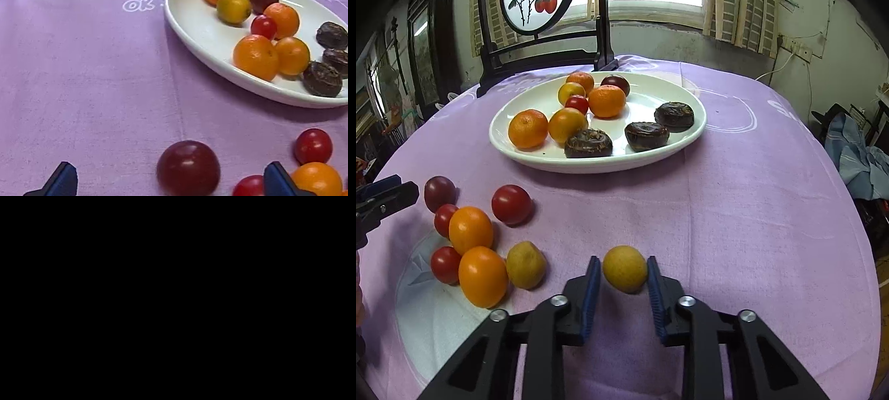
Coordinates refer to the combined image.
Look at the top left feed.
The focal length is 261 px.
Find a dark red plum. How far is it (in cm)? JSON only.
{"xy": [188, 172], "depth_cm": 13.7}
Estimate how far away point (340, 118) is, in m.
0.21
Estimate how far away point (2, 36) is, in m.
0.25
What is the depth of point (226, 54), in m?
0.25
